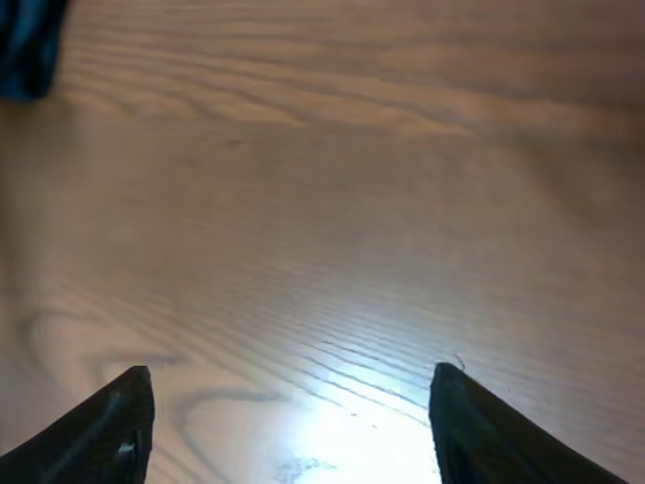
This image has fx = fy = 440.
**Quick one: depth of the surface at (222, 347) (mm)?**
305 millimetres

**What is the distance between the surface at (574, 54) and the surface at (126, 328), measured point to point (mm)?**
352 millimetres

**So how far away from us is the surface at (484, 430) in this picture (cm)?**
7.3 centimetres

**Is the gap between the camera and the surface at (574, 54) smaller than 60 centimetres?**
yes

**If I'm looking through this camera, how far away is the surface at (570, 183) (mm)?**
226 millimetres

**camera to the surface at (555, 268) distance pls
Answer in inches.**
8.9 inches

